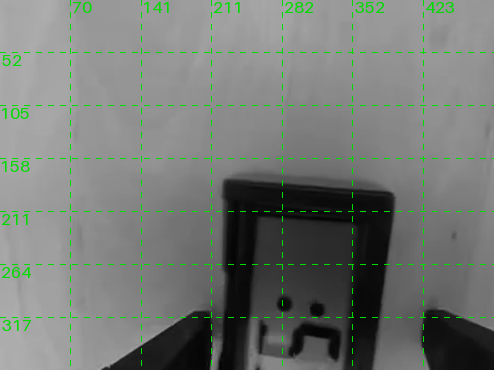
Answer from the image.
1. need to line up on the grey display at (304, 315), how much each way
0.4 cm to the left, 0.8 cm up
